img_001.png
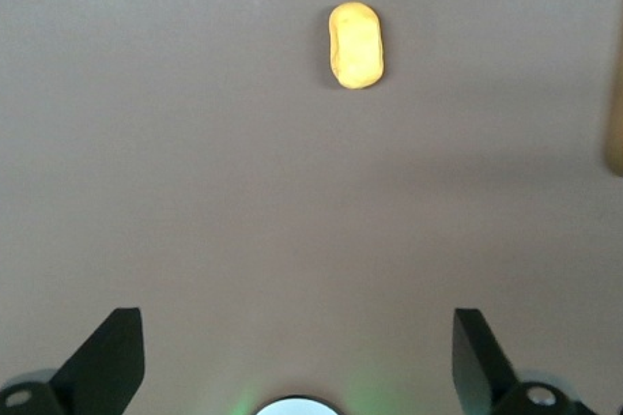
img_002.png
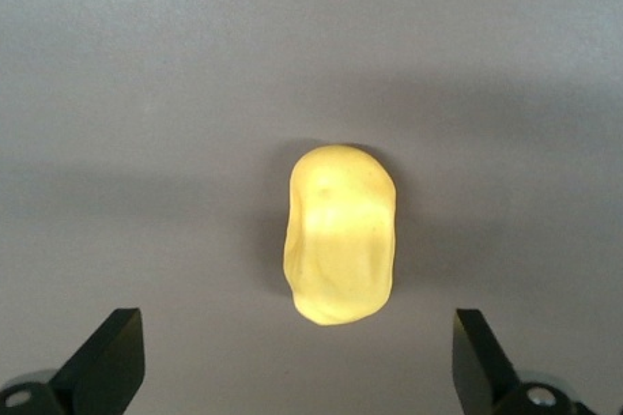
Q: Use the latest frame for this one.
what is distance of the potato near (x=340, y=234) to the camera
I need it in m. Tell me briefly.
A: From the lens, the potato near (x=340, y=234) is about 0.236 m away.
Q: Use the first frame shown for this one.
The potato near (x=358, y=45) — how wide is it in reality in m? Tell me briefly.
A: The physical width of the potato near (x=358, y=45) comes out to 0.056 m.
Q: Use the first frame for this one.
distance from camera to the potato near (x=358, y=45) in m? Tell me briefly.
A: The potato near (x=358, y=45) is at a depth of 0.551 m.
